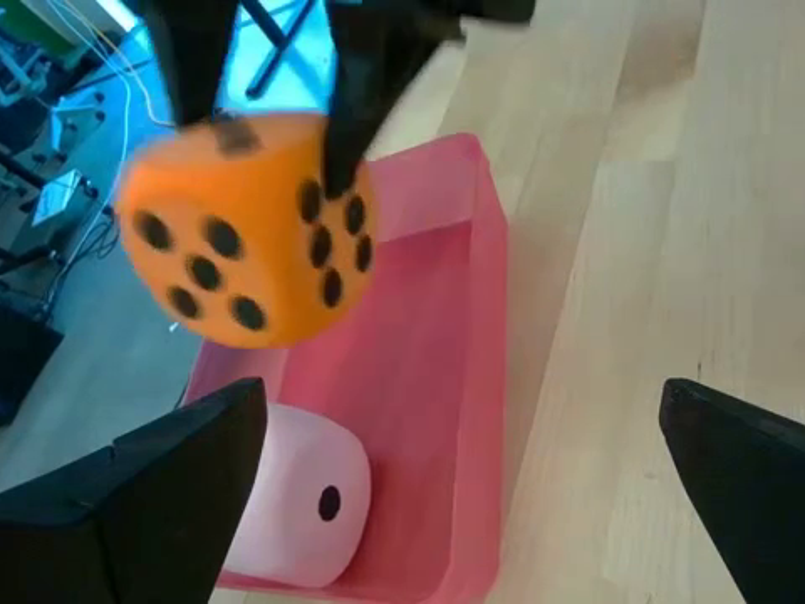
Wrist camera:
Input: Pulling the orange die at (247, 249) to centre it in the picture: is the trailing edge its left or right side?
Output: Left.
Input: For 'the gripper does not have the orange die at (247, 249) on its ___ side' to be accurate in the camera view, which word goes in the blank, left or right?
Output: Right.
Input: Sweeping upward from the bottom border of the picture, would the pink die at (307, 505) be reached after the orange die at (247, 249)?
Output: No.
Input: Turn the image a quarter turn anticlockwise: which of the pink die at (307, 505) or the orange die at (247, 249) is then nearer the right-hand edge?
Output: The pink die.
